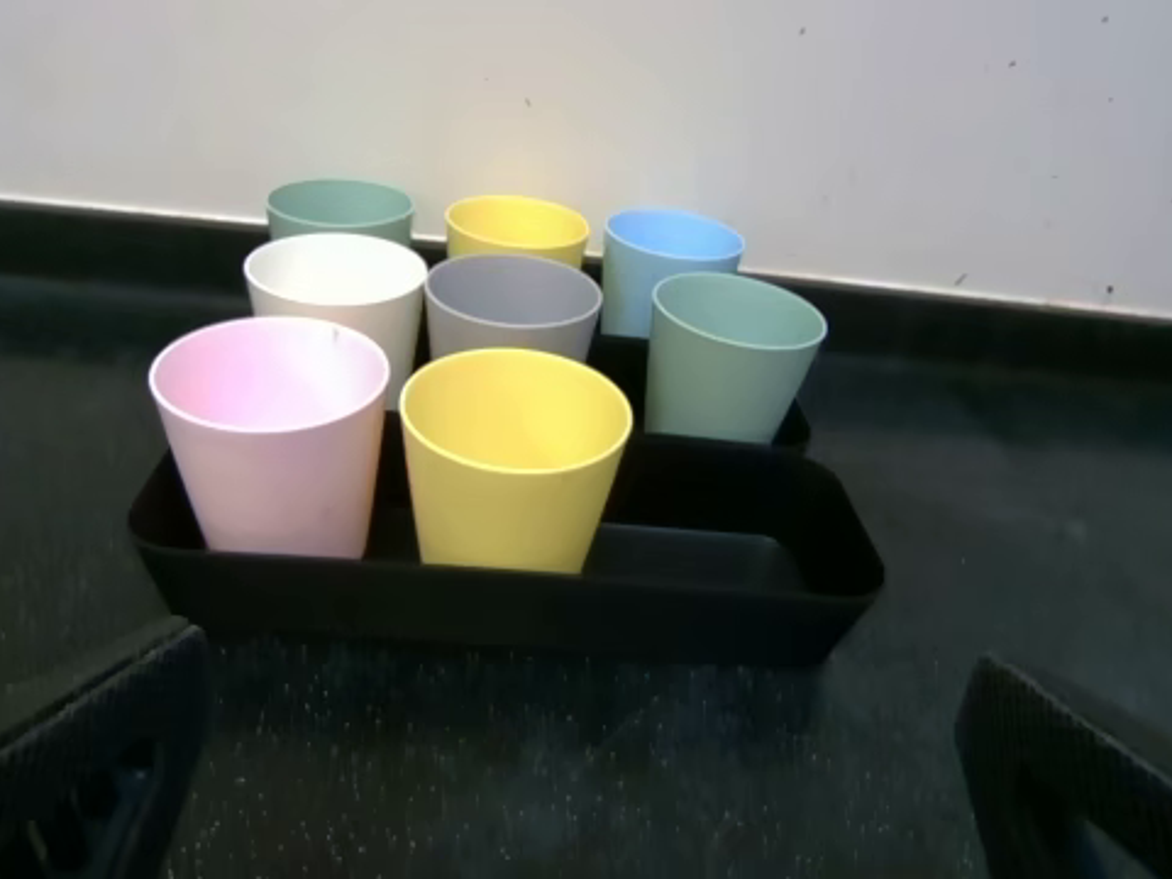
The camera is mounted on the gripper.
Is the pink cup too wide for a parallel gripper with a 20 cm stroke? True or false?

false

To be horizontally centred in the wrist-camera photo, does the pink cup need to move right or left?

right

With the black tray at pixel (667, 596) as the reference, is the pink cup to its left or right in the image?

left

Taking the black tray at pixel (667, 596) as the starting point, is the pink cup up or down in the frame?

up

